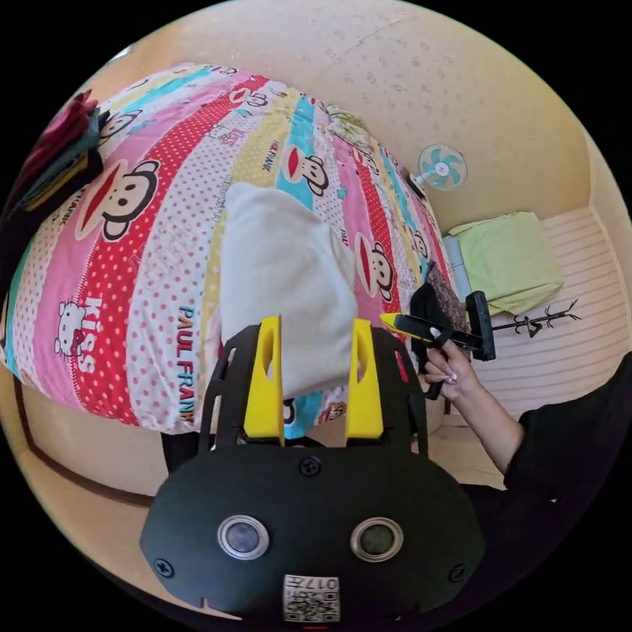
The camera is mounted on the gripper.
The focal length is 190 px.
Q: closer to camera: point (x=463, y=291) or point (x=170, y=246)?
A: point (x=170, y=246)
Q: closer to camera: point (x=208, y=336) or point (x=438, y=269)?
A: point (x=208, y=336)
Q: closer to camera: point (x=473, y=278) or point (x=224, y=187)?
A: point (x=224, y=187)
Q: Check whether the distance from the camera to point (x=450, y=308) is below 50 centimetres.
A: no
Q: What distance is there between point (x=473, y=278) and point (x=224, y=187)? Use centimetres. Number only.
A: 238.3
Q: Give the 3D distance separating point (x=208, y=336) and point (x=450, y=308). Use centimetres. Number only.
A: 103.7
